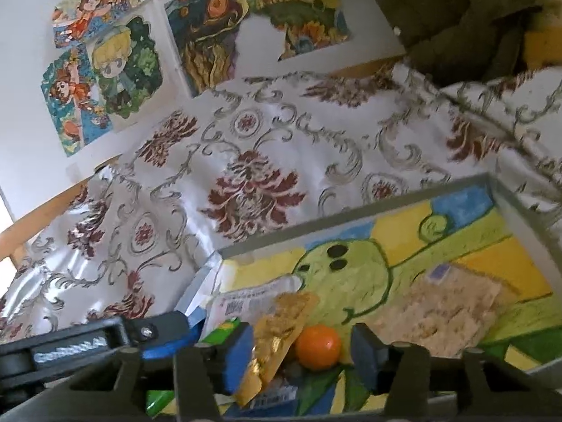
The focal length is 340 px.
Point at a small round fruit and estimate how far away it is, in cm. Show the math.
Position in the image: (318, 347)
Edge pixels: (293, 352), (342, 343)
Size in the image = √((342 - 293)² + (352 - 343)²) = 50 px
True size ≈ 3.6 cm
Depth = focal length × true size / size in the image = 340 × 3.6 / 50 = 24.5 cm
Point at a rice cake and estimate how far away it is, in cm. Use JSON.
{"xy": [443, 310], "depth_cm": 21.3}
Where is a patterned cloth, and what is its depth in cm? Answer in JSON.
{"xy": [252, 169], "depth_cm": 54.0}
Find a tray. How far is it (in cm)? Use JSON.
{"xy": [543, 247], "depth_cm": 21.5}
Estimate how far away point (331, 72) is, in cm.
94.1
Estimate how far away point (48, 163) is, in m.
1.030
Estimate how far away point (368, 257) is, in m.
0.344
